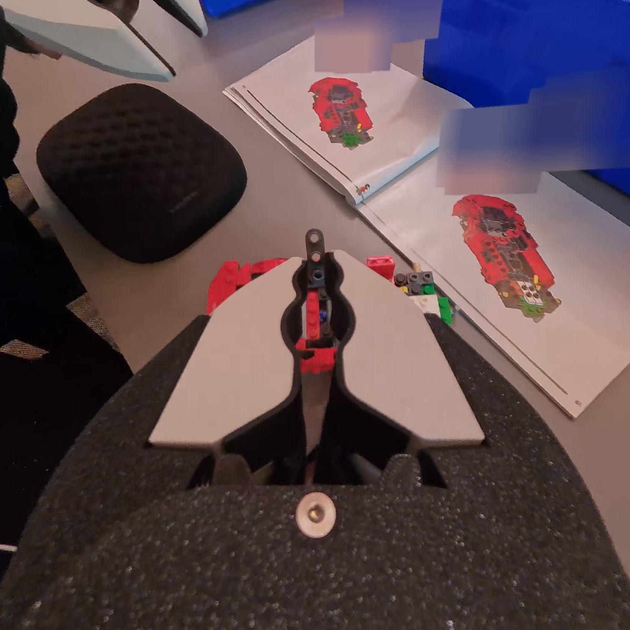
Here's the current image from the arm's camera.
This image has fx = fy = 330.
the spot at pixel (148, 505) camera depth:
0.06 m
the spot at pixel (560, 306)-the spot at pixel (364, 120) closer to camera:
the spot at pixel (560, 306)
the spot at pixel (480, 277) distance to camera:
0.22 m
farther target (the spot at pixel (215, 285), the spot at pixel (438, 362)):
the spot at pixel (215, 285)
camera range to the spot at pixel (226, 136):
0.28 m
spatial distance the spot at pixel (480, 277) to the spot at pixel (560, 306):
0.05 m
